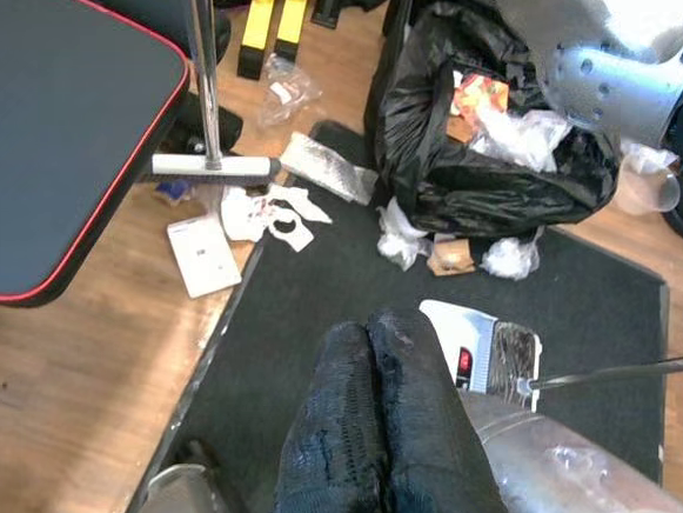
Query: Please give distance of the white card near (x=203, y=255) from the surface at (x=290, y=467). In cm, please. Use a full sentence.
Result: A string stretched from the white card near (x=203, y=255) to the surface at (x=290, y=467) would measure 82.3 cm.
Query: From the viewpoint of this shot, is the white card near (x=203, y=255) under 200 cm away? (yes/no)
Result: yes
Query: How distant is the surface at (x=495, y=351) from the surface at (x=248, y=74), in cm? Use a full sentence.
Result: The straight-line distance between the surface at (x=248, y=74) and the surface at (x=495, y=351) is 73.5 cm.
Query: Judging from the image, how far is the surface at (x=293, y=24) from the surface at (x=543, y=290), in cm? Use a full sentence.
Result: From the surface at (x=293, y=24) to the surface at (x=543, y=290) it is 78.1 cm.
